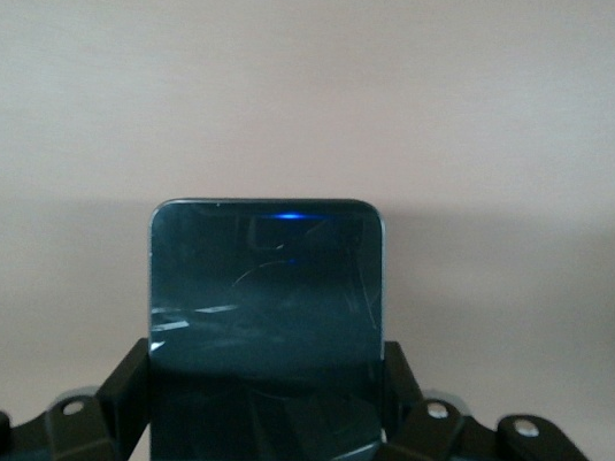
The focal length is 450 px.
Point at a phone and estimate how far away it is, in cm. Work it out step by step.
Position in the image: (267, 286)
Endpoints: (151, 330), (382, 332)
Span in the image = sqrt((382 - 151)^2 + (332 - 330)^2) = 231 px
True span: about 7.2 cm
Depth = focal length * true span / span in the image = 450 * 7.2 / 231 = 14.0 cm
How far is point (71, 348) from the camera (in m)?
0.24
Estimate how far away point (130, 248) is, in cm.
24.4
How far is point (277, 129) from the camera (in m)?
0.25
